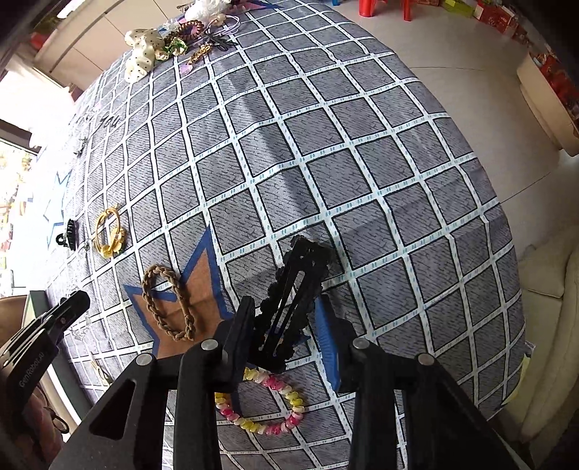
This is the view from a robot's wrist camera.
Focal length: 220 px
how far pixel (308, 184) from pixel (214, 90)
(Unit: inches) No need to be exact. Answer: A string stretched from pixel (308, 184) to pixel (214, 90) would measure 6 in.
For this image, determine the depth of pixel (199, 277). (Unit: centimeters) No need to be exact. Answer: The z-distance from the camera to pixel (199, 277) is 16 cm.
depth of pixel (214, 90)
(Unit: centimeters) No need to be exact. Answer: Measured from the camera, pixel (214, 90) is 17 cm away.
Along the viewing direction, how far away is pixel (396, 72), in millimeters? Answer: The depth of pixel (396, 72) is 142 mm.
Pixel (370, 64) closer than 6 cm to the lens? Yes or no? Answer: No
